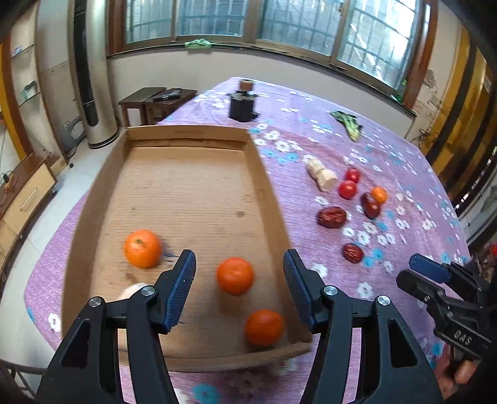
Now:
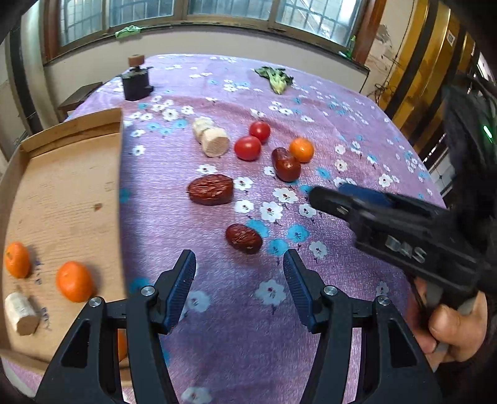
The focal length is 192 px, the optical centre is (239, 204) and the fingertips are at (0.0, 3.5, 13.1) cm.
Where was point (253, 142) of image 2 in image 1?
[352, 186]
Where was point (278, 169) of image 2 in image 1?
[367, 209]
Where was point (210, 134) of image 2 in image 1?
[326, 174]
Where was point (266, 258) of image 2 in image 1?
[362, 267]
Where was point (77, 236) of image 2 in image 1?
[221, 236]
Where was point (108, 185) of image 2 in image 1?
[247, 197]
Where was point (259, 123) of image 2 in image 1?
[353, 170]
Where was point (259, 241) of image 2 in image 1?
[362, 256]
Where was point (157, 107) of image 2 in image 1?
[270, 136]
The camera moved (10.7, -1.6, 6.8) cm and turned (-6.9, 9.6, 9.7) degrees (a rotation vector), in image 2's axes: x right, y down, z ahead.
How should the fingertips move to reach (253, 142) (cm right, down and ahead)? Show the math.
Match in image 1: (352, 186)
Lens distortion: too large to triangulate
Depth: about 21.4 cm
Right of the camera: about 1.7 cm
Down from the camera: about -7.1 cm
From the fingertips = (right, down, depth) - fingertips = (1.7, -7.1, 21.4) - (0.0, 3.5, 13.1) = (1.7, -10.6, 8.3) cm
Is that point where the fingertips would close? no
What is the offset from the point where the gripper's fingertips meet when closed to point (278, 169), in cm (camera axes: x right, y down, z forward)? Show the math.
Match in image 1: (367, 209)
Lens distortion: too large to triangulate
Depth: about 20.8 cm
Right of the camera: about 4.4 cm
Down from the camera: about -3.8 cm
From the fingertips = (right, down, depth) - fingertips = (4.4, -3.8, 20.8) - (0.0, 3.5, 13.1) = (4.4, -7.3, 7.7) cm
Is that point where the fingertips would close? no
